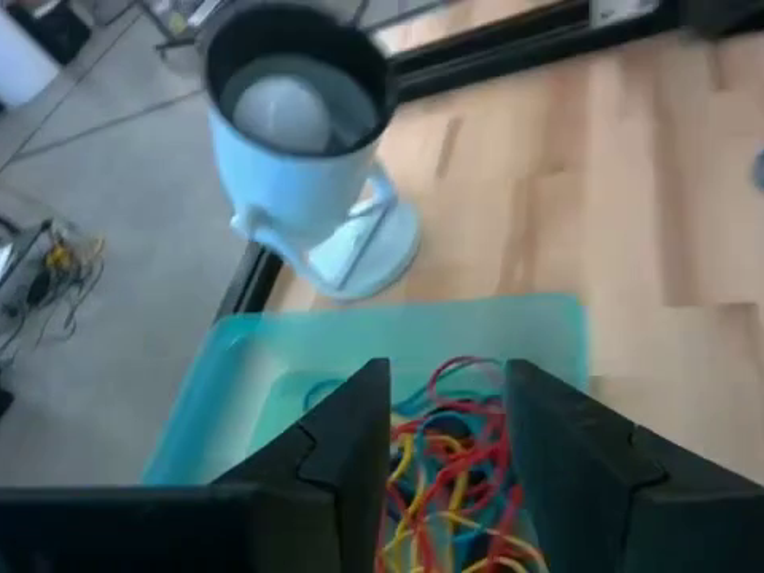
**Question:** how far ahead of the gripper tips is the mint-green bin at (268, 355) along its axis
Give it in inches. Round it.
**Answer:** 10 in.

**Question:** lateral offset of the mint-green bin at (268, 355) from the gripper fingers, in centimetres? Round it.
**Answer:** Best guess: 11 cm left.

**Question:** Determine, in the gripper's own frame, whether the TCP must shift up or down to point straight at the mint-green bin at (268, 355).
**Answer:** The gripper should go down.

